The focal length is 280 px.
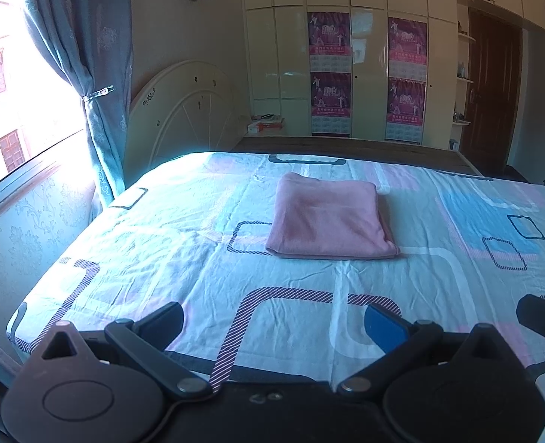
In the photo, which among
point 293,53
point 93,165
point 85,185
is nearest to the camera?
point 93,165

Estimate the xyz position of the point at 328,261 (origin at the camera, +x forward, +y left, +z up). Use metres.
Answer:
(0.493, -0.101, -0.072)

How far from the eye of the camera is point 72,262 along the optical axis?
1.627 feet

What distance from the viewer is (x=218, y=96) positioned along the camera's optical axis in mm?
1817

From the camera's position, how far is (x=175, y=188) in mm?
750

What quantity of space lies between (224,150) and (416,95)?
1.930 metres

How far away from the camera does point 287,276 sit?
18.32 inches

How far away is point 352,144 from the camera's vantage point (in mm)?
2097

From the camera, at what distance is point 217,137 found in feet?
6.190

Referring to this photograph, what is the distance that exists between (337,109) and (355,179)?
208.4 centimetres

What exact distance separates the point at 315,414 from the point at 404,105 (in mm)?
2914

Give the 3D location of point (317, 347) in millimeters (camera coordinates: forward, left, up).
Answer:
(347, -61, -171)

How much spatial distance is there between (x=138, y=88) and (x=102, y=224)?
784 millimetres

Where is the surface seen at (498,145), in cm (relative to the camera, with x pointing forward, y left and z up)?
(262.4, -291.7, 104.8)

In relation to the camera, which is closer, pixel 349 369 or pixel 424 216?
pixel 349 369

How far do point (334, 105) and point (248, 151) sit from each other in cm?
109.6

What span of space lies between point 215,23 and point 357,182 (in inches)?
72.45

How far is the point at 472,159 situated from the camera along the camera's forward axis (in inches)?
110.17

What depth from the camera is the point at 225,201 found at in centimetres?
68.7

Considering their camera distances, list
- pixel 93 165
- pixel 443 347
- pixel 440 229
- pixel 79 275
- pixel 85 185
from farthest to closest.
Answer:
pixel 85 185 → pixel 93 165 → pixel 440 229 → pixel 79 275 → pixel 443 347

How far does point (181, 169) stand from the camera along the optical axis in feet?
2.825

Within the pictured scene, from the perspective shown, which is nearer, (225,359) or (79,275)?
(225,359)

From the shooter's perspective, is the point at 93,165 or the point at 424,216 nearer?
the point at 424,216
